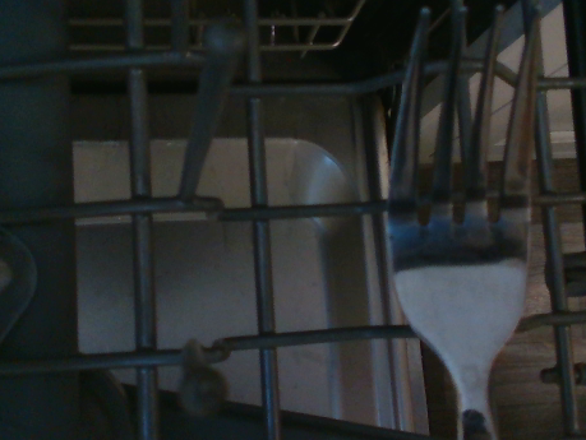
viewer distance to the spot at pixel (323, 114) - 22.3 inches
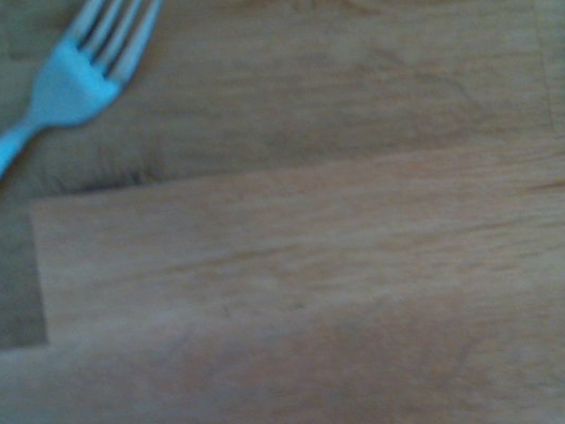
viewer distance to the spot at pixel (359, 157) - 9.8 inches
